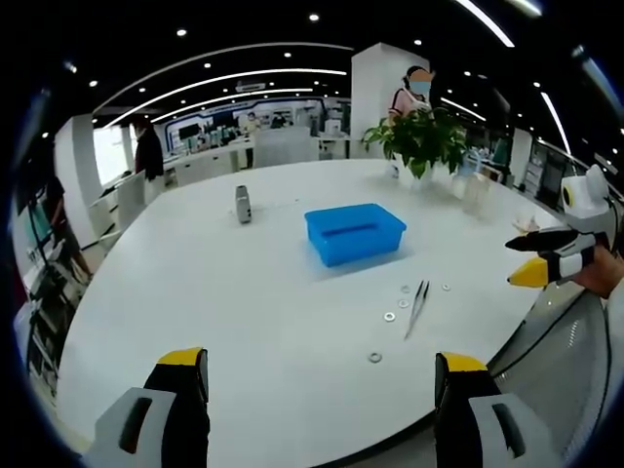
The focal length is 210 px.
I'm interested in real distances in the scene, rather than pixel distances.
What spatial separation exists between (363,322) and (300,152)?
1.692 m

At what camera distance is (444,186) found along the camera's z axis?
2.556 ft

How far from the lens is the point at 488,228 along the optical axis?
48.1 centimetres

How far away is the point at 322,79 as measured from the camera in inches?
149.85

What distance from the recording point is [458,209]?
22.90 inches

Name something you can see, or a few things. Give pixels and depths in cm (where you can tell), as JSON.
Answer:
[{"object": "small grey block", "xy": [242, 204], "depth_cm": 45.9}, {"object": "blue container", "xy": [353, 233]}, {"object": "potted plant", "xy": [421, 136], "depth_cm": 52.9}, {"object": "tweezers", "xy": [418, 308], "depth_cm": 27.6}]

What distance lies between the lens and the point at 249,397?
17.7 cm

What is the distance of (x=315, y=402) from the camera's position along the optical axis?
17.7 cm

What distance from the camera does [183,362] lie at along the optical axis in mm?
71

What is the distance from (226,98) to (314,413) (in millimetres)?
5744

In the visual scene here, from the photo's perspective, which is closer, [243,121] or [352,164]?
[352,164]

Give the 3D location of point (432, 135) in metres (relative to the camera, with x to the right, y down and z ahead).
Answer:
(0.360, -0.388, 0.530)

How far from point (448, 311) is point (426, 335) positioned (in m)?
0.063

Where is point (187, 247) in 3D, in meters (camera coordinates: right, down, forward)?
(-0.323, -0.013, 0.415)

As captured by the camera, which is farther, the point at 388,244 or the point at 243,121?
the point at 243,121

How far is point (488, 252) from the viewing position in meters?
0.386

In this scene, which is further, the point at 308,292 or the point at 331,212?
the point at 331,212

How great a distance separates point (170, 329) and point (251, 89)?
555.1cm
